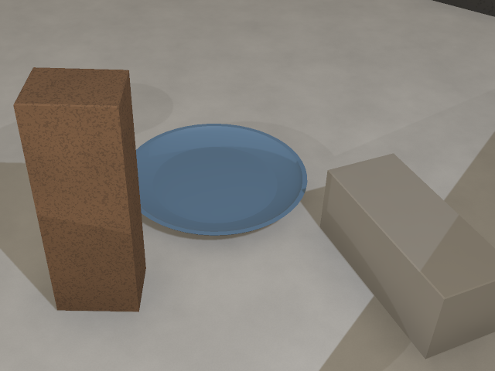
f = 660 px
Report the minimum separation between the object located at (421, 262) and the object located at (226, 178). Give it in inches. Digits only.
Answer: 1
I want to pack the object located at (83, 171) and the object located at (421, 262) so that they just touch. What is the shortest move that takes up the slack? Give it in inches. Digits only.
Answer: 6
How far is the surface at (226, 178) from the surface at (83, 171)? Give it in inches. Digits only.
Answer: 8
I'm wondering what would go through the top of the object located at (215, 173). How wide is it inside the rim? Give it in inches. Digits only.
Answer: 6
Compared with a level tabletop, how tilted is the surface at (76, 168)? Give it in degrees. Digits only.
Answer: 90
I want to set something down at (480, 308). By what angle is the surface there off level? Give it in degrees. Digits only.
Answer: 90
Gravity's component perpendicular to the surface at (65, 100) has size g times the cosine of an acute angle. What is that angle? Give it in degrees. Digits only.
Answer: 0
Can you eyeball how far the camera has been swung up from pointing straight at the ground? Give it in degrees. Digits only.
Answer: 52
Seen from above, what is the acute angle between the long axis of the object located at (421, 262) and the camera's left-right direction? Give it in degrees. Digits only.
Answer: 66
